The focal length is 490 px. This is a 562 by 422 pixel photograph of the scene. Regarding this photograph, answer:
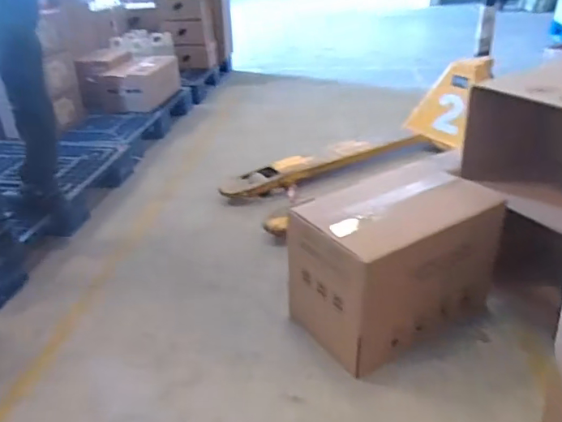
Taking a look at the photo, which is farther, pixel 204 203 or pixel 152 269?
pixel 204 203

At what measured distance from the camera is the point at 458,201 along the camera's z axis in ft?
4.561

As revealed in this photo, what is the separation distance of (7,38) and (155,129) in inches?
43.66

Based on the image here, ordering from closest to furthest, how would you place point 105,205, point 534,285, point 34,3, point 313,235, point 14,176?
point 313,235 < point 534,285 < point 34,3 < point 14,176 < point 105,205

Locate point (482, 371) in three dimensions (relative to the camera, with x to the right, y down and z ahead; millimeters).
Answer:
(528, 423, 1327)

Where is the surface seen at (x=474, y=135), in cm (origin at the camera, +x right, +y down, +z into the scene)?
(58.9, -23.0, 154.1)

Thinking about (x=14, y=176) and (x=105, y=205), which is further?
(x=105, y=205)

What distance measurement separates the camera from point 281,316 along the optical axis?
1.458 meters

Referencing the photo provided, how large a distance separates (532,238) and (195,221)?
1237 mm

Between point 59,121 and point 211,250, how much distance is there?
1.093m

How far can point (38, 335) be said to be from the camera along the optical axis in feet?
4.529

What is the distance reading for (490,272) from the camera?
1.451 metres

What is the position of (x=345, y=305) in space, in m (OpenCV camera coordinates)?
(0.161, 0.236, 1.229)

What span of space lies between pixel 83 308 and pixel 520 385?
4.214 ft

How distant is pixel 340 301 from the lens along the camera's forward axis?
4.087 feet

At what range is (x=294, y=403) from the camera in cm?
119.8

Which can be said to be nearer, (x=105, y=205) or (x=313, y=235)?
(x=313, y=235)

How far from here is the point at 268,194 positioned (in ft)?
7.020

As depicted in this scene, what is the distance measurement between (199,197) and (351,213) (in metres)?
0.930

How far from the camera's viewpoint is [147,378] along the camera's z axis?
1322 mm

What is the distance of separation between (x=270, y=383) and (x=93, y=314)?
649mm

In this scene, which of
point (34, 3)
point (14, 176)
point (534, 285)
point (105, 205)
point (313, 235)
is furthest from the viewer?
point (105, 205)

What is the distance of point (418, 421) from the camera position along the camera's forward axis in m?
1.174
